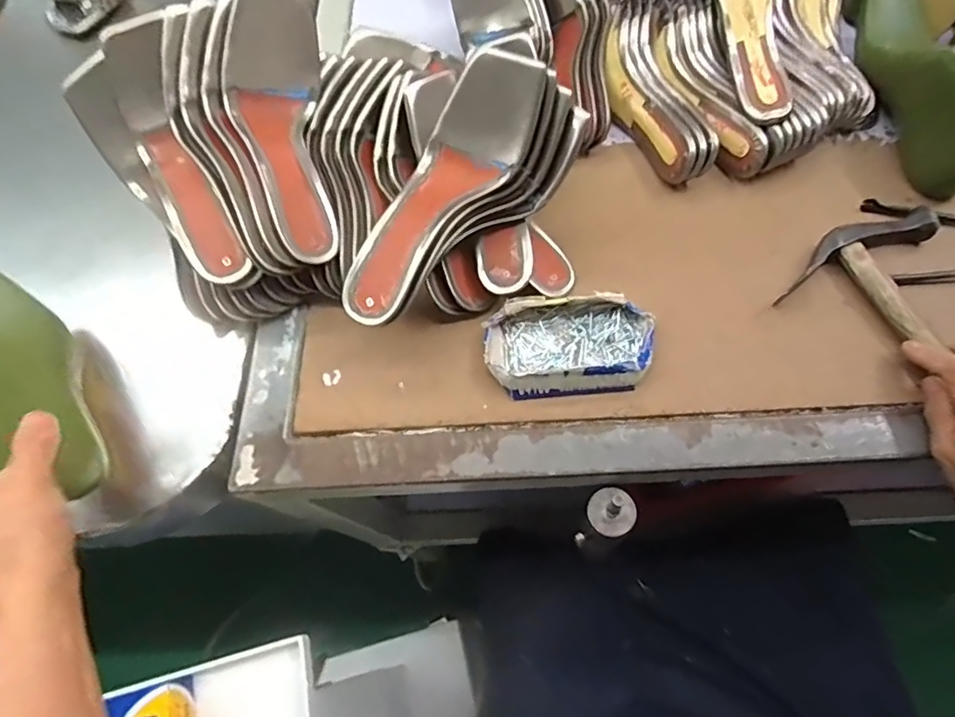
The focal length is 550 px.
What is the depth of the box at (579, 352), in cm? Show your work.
Edge pixels: (483, 351), (654, 341)
True size ≈ 14.0 cm
Size in pixels = sqrt((654 - 483)^2 + (351 - 341)^2) = 171 px
Distance from the camera = focal length * true size / size in pixels = 550 * 14.0 / 171 = 45.0 cm
